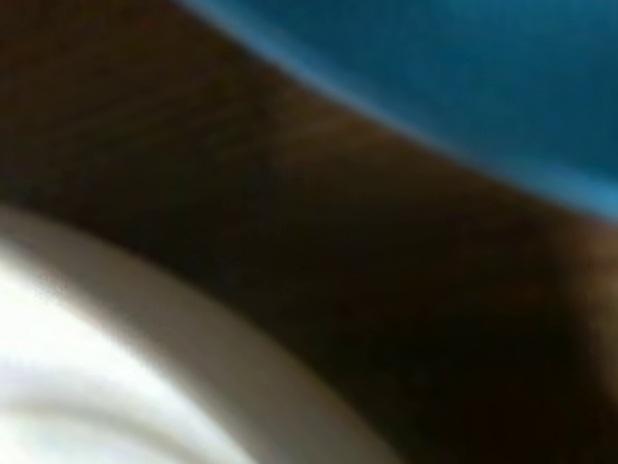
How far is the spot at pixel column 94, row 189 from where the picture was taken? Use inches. 4.8 in.
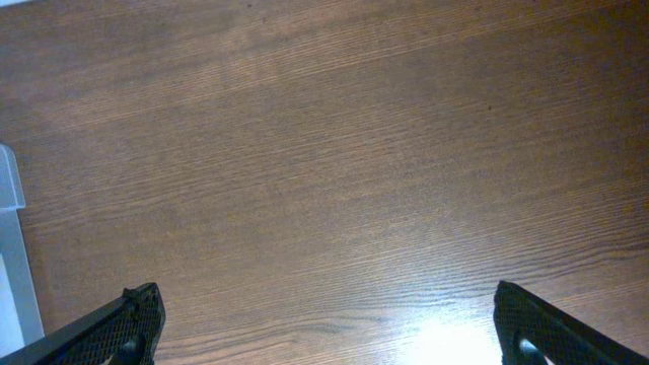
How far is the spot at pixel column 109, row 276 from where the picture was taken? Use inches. 13.5 in.
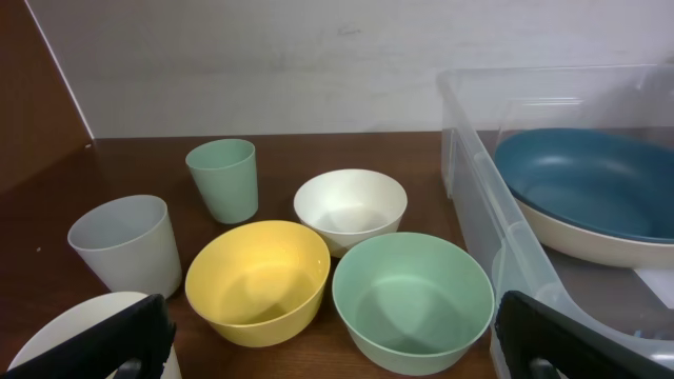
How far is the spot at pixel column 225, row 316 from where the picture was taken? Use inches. 11.1 in.
